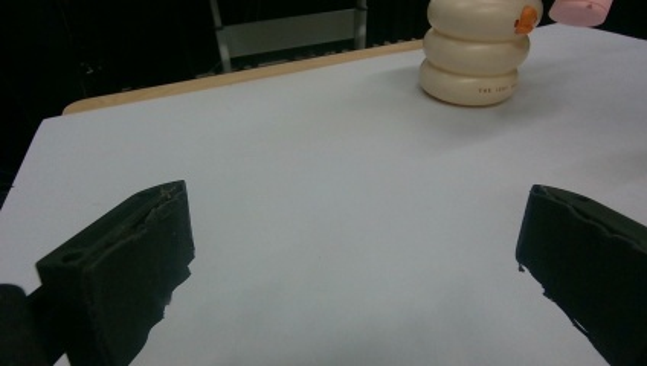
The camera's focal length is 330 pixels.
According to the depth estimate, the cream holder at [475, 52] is 0.307m from the camera.
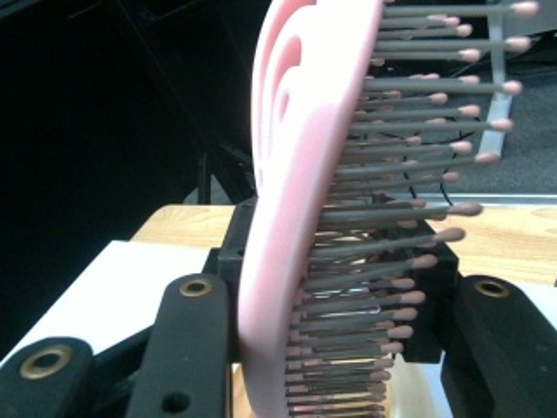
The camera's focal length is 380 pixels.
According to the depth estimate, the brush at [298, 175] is 0.057m from the camera.
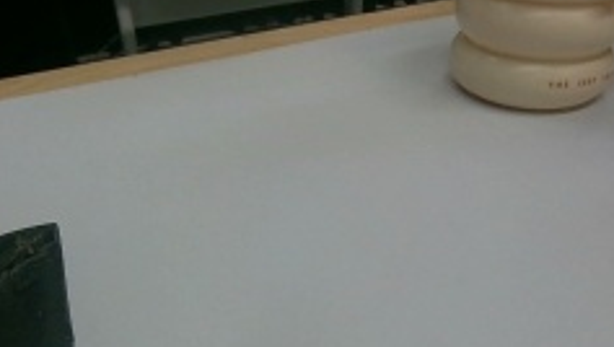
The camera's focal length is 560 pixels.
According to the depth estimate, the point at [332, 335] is 0.207m from the camera.
